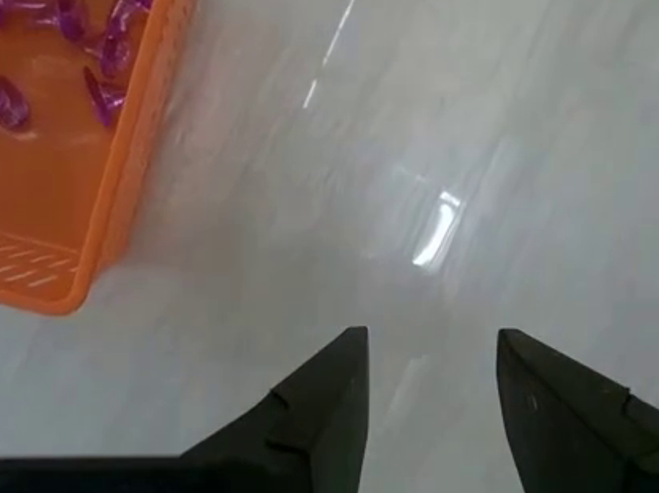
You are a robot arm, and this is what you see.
**The gripper tips — how far from the orange basket at (7, 207), in cm?**
around 19.1 cm

